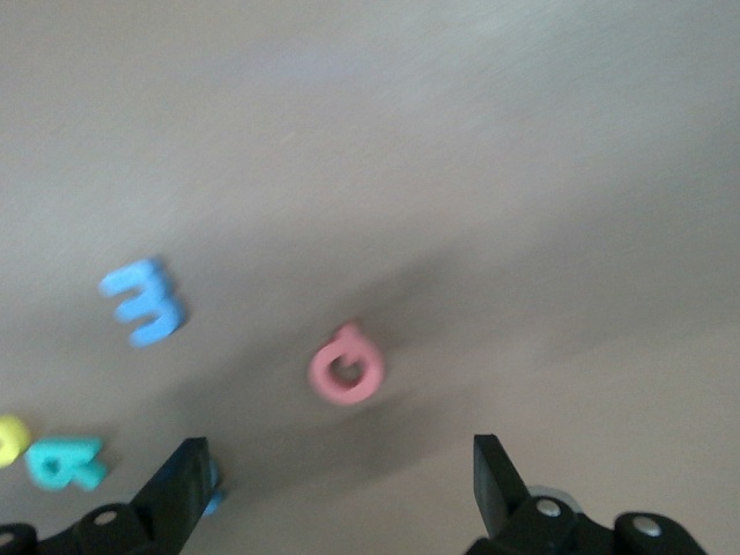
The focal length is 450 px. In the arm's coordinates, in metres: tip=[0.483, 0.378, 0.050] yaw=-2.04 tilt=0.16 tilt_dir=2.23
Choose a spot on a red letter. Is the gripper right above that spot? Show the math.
Red letter: at (345, 365)
Going straight down, the gripper lands at: (355, 377)
Error right in the picture: about -0.005 m
Error up in the picture: about 0.004 m
Picture right, in the arm's axes = (cos(yaw), sin(yaw)) = (cos(-2.04), sin(-2.04)) = (-0.452, -0.892)
Picture up, in the arm's axes = (-sin(yaw), cos(yaw)) = (0.892, -0.452)
Move = error right * picture right + error up * picture up = -0.005 * (-0.452, -0.892) + 0.004 * (0.892, -0.452) = (0.006, 0.003) m
Target = tip + move = (0.483, 0.378) + (0.006, 0.003) = (0.489, 0.381) m
Distance to move = sqrt(0.006^2 + 0.003^2) = 0.007 m
Lined up (within 0.02 m)? 0.007 < 0.02, so yes
